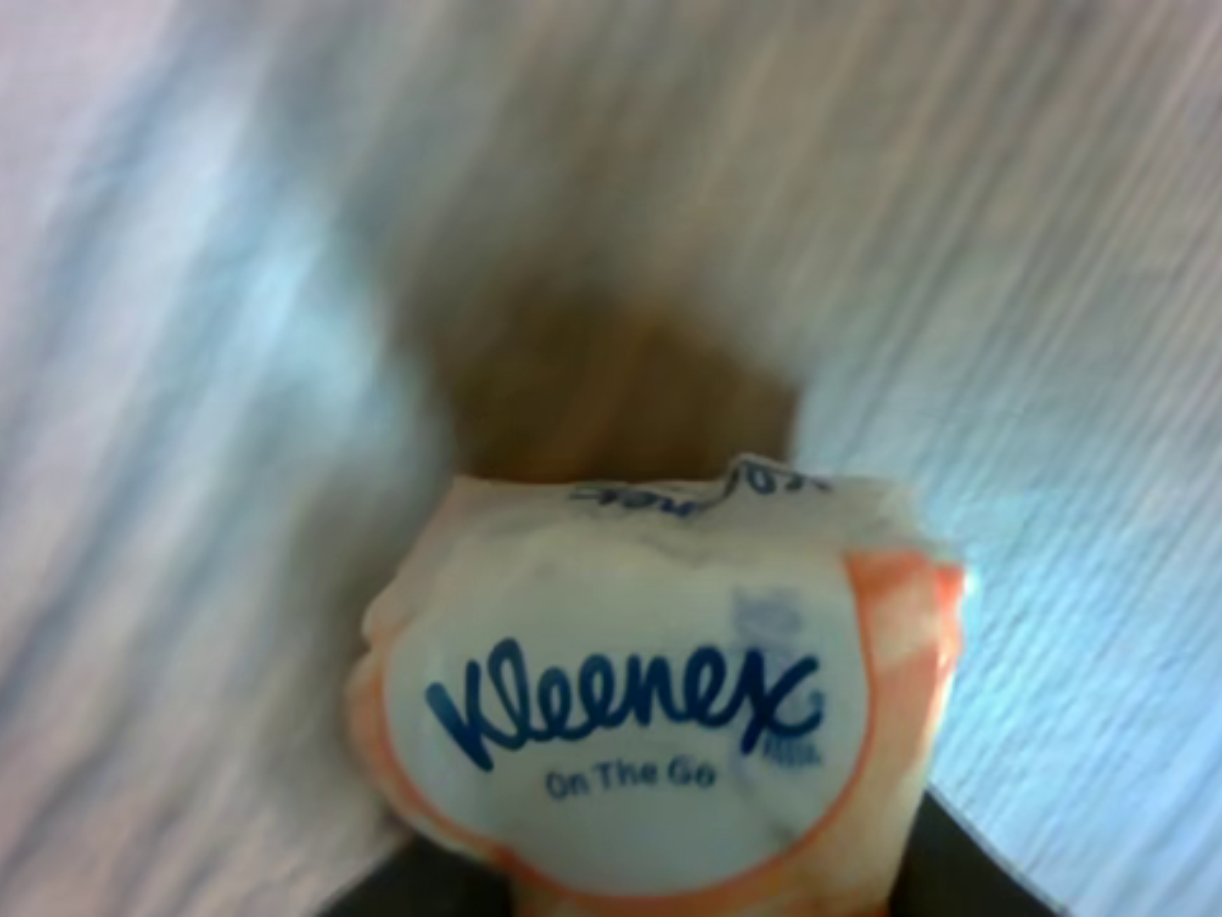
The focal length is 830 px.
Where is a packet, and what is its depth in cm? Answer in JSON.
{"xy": [650, 689], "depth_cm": 6.5}
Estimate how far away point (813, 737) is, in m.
0.064
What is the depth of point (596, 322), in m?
0.089
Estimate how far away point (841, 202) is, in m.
0.088
